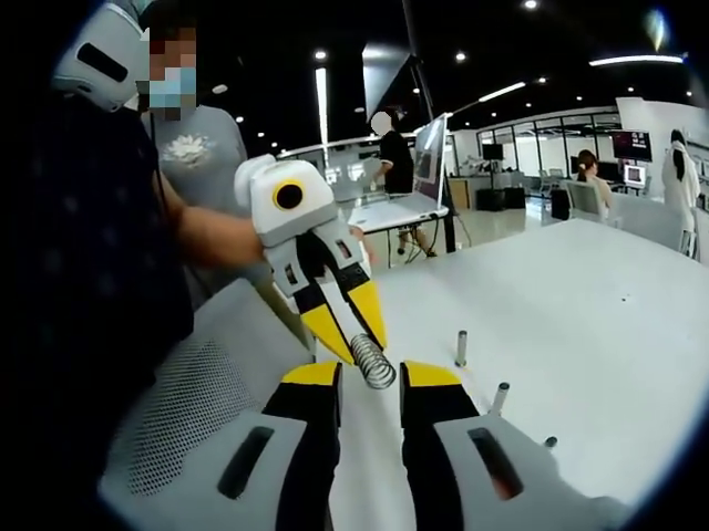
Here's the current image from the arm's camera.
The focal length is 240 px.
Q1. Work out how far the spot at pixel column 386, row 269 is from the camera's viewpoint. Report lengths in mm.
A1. 664

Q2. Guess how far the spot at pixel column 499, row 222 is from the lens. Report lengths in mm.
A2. 3352

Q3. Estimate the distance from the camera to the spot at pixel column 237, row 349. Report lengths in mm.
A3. 232

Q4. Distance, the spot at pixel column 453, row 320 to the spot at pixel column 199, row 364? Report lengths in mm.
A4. 384

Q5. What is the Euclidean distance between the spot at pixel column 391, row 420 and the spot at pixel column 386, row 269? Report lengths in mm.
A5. 470

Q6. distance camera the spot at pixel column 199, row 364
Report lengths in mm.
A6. 173

